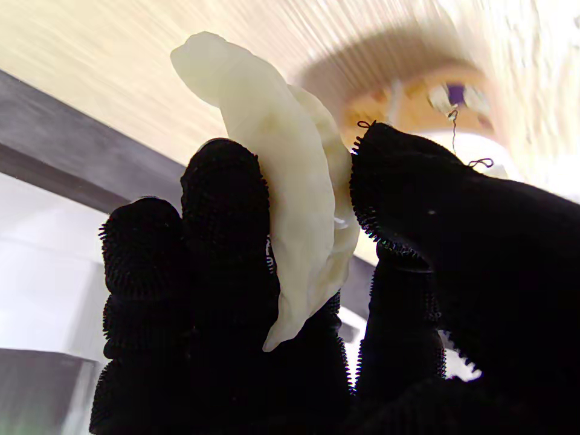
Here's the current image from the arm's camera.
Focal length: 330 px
What distance separates the spot at pixel column 84, row 21 from the camera? (Unit: cm) Answer in JSON.
=> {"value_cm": 22.4}
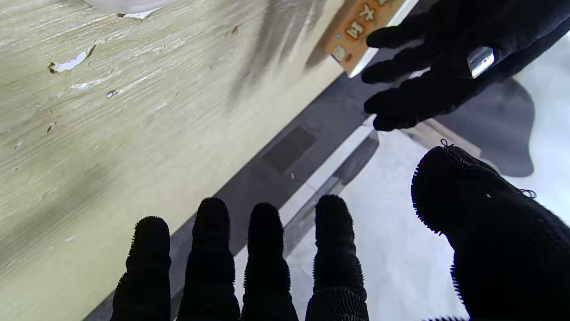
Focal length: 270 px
What distance separates the spot at pixel column 28, row 187 from the camera? (Unit: cm) Answer in JSON.
=> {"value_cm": 11.8}
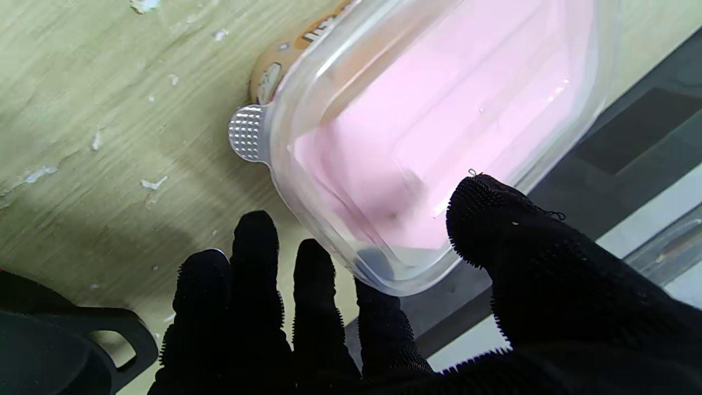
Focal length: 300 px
What distance separates the spot at pixel column 649, row 99 from the camera? (Unit: cm) Answer in JSON.
=> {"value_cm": 34.6}
